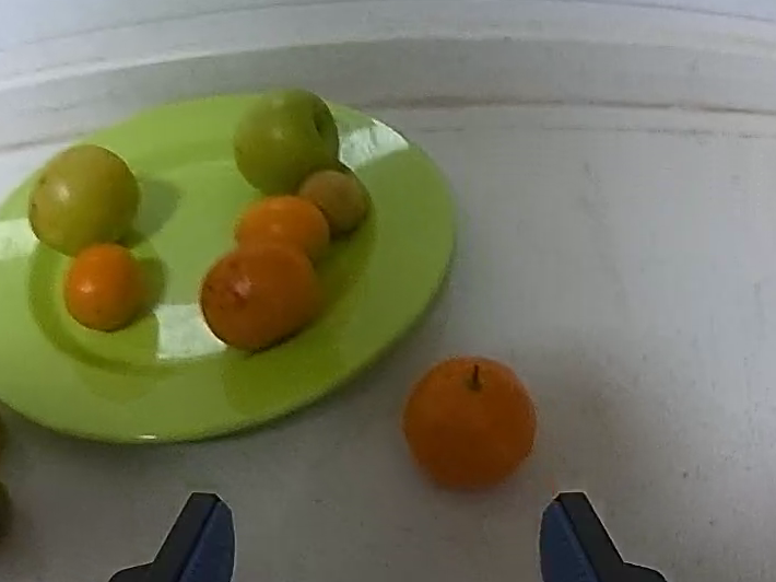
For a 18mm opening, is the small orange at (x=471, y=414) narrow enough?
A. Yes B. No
B
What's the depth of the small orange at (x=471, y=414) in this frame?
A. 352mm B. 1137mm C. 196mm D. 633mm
C
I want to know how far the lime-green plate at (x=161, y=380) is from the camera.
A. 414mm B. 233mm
B
